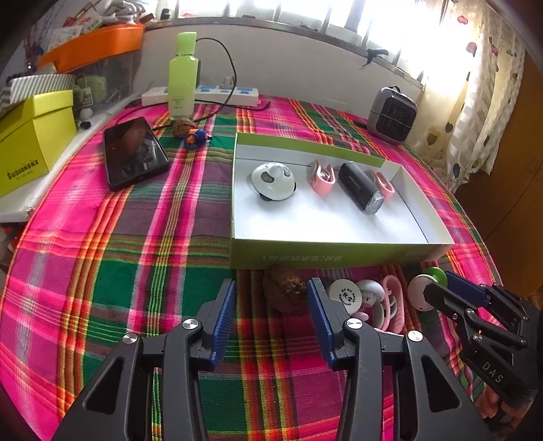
How far off is the spot at (305, 170) from whoever took this picture? -> Estimated at 243 mm.
How far off is the spot at (196, 193) from whoever took this picture? -> Estimated at 186 mm.
How far off is the spot at (173, 278) from whoever took this picture? -> Estimated at 133 mm.
How far off is the spot at (248, 263) from whoever took this picture? -> Estimated at 141 mm.
How far off is the spot at (176, 114) from whoever took this picture? -> Estimated at 277 mm.
How far off is the spot at (233, 237) from whoever took this picture? -> Estimated at 119 mm.
Guess how far the spot at (161, 158) is from the lens. -> It's 200 mm away.
